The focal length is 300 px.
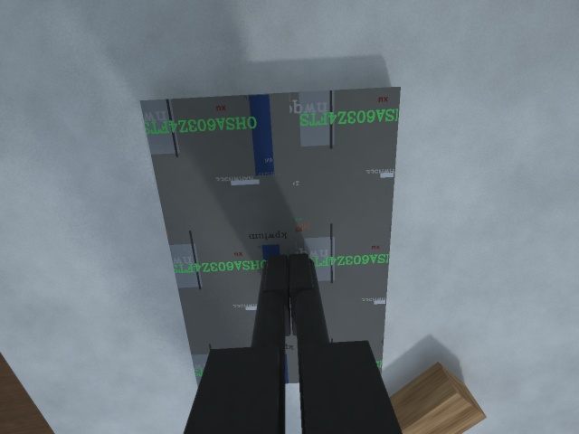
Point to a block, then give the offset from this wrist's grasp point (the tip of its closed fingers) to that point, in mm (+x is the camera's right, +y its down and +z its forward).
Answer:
[436,404], offset (97, 90, 25)

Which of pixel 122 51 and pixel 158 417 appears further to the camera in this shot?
pixel 158 417

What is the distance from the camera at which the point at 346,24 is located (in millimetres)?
144

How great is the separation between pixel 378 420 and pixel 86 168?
0.182 metres

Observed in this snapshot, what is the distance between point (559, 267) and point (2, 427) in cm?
235.5

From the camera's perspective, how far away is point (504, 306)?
19.8cm

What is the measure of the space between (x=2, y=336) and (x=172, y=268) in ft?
0.439

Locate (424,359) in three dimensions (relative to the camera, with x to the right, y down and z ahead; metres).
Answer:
(0.098, 0.103, 0.213)

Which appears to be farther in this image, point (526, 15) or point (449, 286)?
point (449, 286)

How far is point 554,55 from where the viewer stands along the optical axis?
0.490 ft

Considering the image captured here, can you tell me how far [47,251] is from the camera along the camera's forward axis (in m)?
0.182

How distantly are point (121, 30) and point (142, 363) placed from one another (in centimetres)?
20.8

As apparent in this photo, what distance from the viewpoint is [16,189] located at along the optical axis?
0.169 meters

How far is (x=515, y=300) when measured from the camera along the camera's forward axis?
197 mm

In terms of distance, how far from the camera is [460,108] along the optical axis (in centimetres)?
15.7

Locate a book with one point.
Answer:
[277, 202]

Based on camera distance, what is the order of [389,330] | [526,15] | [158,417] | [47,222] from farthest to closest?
1. [158,417]
2. [389,330]
3. [47,222]
4. [526,15]

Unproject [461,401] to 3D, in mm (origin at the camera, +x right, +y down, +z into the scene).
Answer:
(112, 120, 192)

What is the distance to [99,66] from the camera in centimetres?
14.9
